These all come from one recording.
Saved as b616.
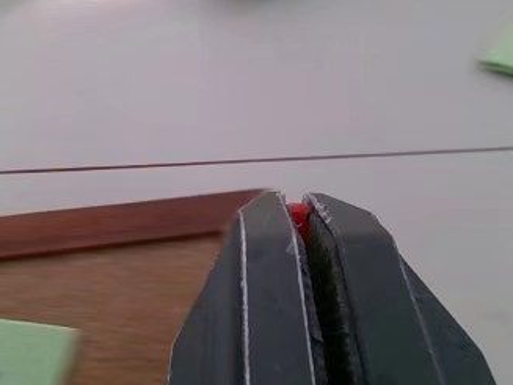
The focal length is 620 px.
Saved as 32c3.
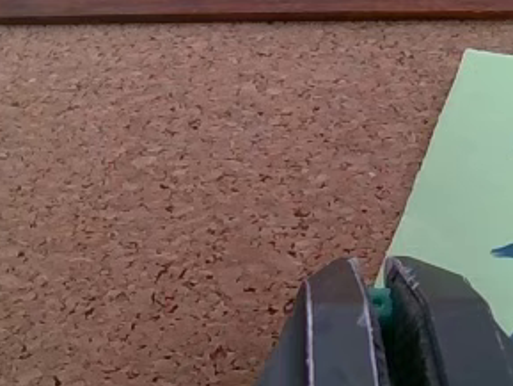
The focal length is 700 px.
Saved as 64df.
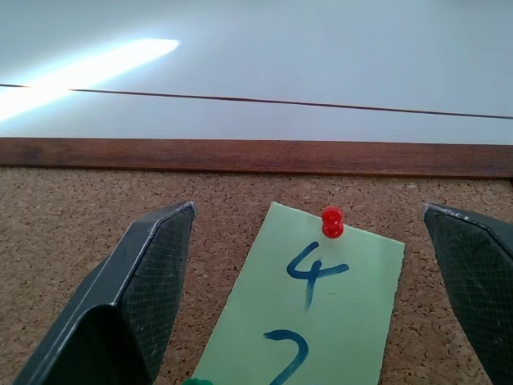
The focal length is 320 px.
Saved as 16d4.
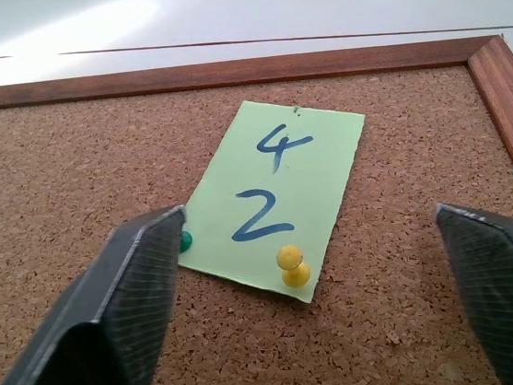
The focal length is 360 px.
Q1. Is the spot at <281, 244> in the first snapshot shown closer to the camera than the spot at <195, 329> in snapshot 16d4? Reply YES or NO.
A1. YES

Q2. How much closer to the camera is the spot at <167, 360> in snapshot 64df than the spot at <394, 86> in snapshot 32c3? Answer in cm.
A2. 4.2

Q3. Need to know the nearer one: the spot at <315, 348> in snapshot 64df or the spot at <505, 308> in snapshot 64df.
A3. spot at <505, 308> in snapshot 64df

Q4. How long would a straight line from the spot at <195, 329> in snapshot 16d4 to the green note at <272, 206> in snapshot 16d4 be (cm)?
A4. 4.7

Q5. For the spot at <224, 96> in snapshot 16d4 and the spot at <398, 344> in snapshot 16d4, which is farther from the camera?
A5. spot at <224, 96> in snapshot 16d4

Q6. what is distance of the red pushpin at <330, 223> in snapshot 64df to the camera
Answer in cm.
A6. 12.3

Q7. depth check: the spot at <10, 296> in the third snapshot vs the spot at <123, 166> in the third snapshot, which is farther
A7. spot at <123, 166> in the third snapshot

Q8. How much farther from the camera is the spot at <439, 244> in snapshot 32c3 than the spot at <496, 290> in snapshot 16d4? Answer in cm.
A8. 3.9

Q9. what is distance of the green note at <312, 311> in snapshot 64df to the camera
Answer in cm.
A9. 10.9

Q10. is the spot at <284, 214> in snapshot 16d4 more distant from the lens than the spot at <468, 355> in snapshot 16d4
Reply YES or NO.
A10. YES

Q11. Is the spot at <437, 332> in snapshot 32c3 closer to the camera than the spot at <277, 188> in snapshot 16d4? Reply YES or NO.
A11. YES

